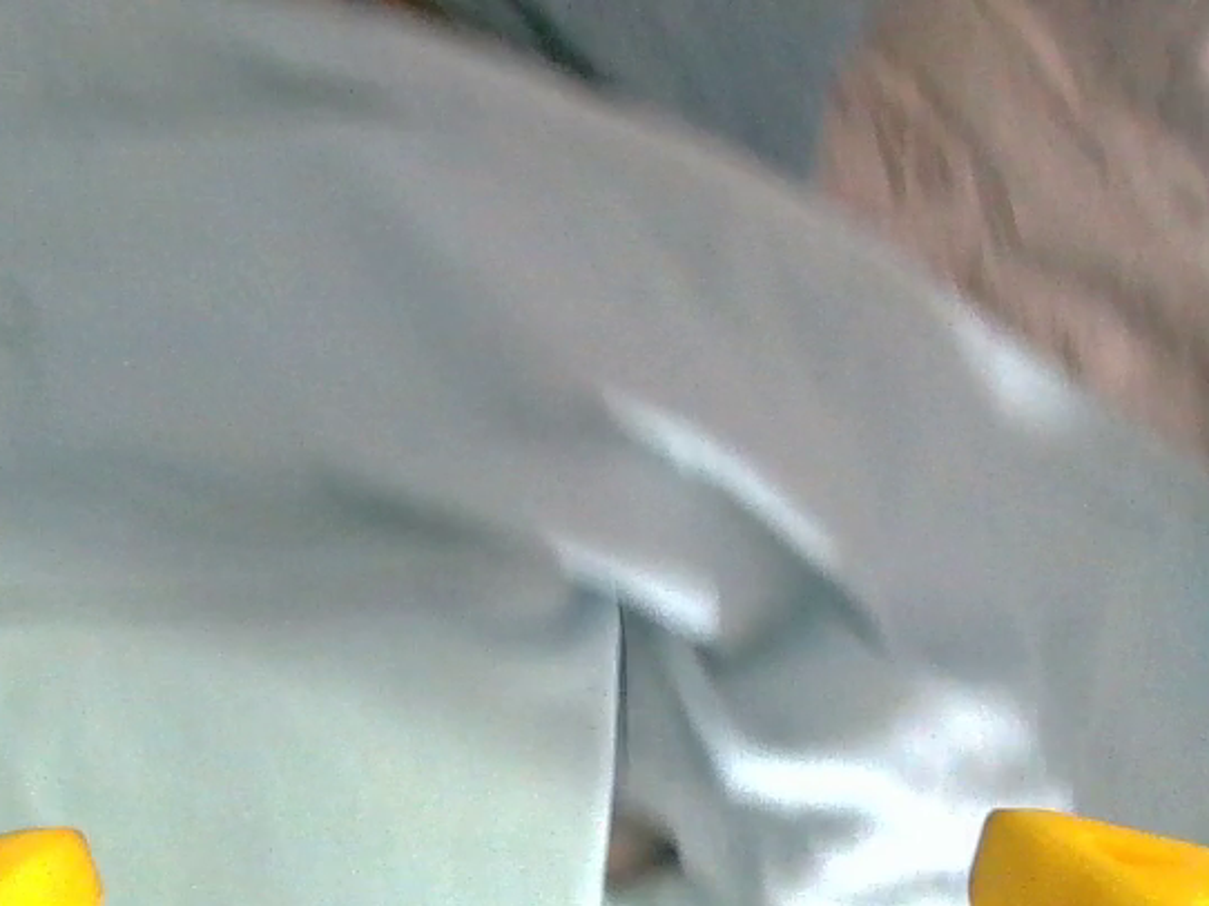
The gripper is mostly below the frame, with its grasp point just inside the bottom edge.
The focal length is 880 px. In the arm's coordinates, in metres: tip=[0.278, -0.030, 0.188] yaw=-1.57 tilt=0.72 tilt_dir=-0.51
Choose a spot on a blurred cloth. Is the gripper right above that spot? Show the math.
Blurred cloth: at (346, 561)
Going straight down, the gripper lands at: (282, 752)
Offset right in the picture ≈ 0.017 m
Offset up in the picture ≈ 0.058 m
Picture right, in the arm's axes = (cos(yaw), sin(yaw)) = (cos(-1.57), sin(-1.57)) = (0.001, -1.000)
Picture up, in the arm's axes = (-sin(yaw), cos(yaw)) = (1.000, 0.001)
Move = offset right × picture right + offset up × picture up = 0.017 × (0.001, -1.000) + 0.058 × (1.000, 0.001) = (0.058, -0.017) m
Goal = tip + move = (0.278, -0.030) + (0.058, -0.017) = (0.336, -0.047) m
Distance to move = √(0.058² + (-0.017)²) = 0.060 m
Lined up (within 0.02 m)? 0.060 ≥ 0.02, so no
